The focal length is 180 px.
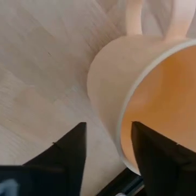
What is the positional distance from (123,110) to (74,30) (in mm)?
95

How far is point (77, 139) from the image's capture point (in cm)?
7.8

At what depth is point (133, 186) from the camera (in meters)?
0.22

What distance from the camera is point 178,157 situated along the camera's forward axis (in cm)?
6.3

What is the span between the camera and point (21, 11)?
13.2cm

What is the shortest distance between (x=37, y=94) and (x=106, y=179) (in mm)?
145

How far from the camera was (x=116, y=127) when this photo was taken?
88 mm

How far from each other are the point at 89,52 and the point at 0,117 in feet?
0.33

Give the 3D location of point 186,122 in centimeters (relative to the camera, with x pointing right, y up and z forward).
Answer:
(6.9, -1.9, 13.9)

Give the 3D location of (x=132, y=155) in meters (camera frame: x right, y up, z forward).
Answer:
(0.020, -0.034, 0.103)

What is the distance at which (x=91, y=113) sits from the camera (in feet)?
0.60

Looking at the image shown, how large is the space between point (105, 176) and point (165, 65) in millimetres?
154

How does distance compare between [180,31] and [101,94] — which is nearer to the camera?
[180,31]

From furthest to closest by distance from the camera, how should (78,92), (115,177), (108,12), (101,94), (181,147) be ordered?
(115,177) → (78,92) → (108,12) → (101,94) → (181,147)

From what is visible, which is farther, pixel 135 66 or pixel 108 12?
pixel 108 12

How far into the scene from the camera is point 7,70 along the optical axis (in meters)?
0.14

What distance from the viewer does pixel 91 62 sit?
15.7 centimetres

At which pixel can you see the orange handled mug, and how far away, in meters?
[178,103], 0.150 meters
